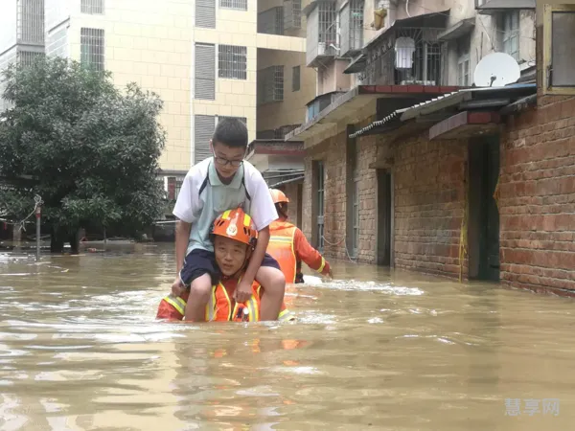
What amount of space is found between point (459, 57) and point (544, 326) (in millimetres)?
13412

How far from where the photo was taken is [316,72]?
34.4 meters

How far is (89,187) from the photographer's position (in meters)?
22.9

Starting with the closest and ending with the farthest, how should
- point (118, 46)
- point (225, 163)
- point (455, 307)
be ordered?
point (225, 163) < point (455, 307) < point (118, 46)

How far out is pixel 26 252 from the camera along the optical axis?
23.5 metres

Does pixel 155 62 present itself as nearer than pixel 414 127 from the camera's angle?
No

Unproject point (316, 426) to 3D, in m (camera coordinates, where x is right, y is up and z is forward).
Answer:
(0.10, -0.70, 2.85)

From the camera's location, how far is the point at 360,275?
13.2 meters

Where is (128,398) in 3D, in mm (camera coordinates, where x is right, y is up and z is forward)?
(-600, -694, 3244)

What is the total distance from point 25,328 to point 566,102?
20.3 feet

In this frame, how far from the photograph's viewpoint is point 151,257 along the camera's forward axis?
813 inches

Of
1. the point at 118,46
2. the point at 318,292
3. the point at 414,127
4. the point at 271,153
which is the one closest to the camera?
the point at 318,292

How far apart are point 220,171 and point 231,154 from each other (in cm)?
18

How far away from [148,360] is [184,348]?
0.39 metres

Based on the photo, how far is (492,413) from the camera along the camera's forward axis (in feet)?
10.0

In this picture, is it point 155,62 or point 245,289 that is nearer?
point 245,289

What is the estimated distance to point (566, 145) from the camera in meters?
9.09

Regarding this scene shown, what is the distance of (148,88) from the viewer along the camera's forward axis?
124 ft

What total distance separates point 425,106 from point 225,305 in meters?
6.30

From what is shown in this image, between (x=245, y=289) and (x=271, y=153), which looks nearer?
(x=245, y=289)

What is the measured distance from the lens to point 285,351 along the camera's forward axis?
442 cm

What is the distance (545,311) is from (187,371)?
4.24m

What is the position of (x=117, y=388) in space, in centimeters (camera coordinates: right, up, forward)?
(-68, -69, 344)
